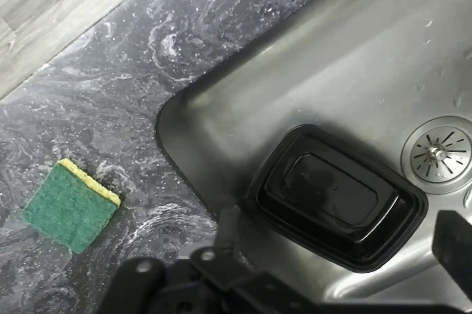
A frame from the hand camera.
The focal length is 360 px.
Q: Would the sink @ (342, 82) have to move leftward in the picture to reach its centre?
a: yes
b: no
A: a
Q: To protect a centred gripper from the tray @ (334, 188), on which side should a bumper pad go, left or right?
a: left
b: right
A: b
